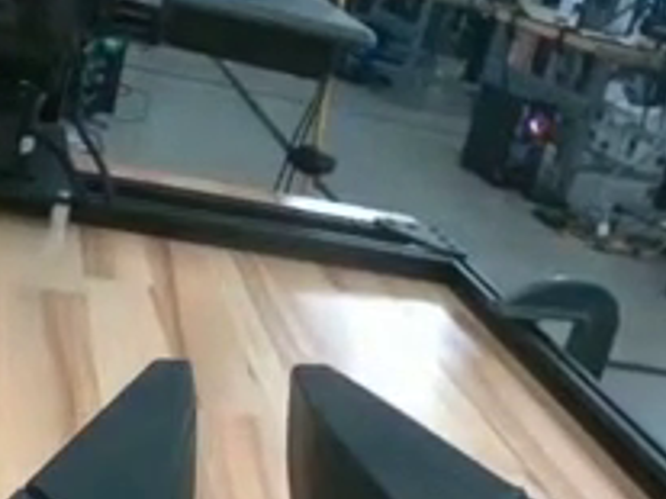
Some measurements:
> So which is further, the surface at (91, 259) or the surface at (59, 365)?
surface at (91, 259)
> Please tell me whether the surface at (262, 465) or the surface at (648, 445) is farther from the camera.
surface at (648, 445)
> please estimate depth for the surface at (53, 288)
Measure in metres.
0.623
